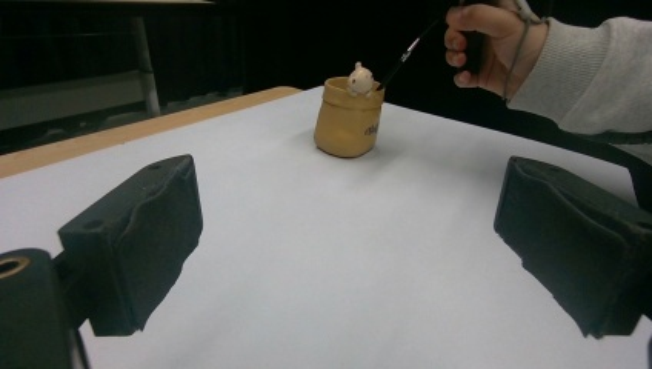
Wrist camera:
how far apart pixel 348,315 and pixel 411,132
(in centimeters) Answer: Around 34.2 centimeters
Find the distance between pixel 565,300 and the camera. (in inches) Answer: Around 3.0 inches
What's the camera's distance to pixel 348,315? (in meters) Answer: Around 0.211 meters
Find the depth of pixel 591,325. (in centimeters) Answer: Around 7.0 centimeters
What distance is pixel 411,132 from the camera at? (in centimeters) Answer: Around 49.2 centimeters
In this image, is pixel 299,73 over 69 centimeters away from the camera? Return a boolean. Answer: True
